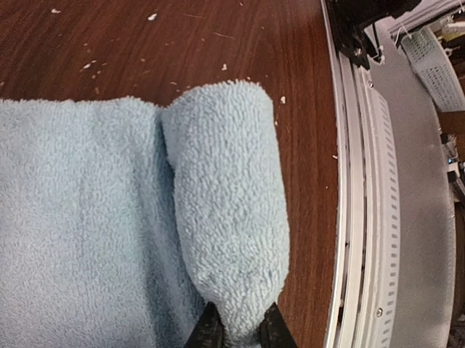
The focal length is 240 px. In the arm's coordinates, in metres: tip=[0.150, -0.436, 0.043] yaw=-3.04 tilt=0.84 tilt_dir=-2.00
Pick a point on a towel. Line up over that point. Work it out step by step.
Towel: at (142, 209)
Where the gripper would land: (209, 293)
Error right in the image ≈ -0.039 m
Error up in the image ≈ 0.040 m
Image right, in the arm's axes = (cos(yaw), sin(yaw)) = (cos(-3.04), sin(-3.04)) = (-0.995, -0.101)
Image up, in the arm's axes = (-sin(yaw), cos(yaw)) = (0.101, -0.995)
Move = error right × image right + error up × image up = -0.039 × (-0.995, -0.101) + 0.040 × (0.101, -0.995) = (0.043, -0.036) m
Goal = tip + move = (0.150, -0.436) + (0.043, -0.036) = (0.193, -0.472) m
Distance to move = √(0.043² + (-0.036)²) = 0.056 m
Already lined up (within 0.02 m)? 0.056 ≥ 0.02, so no
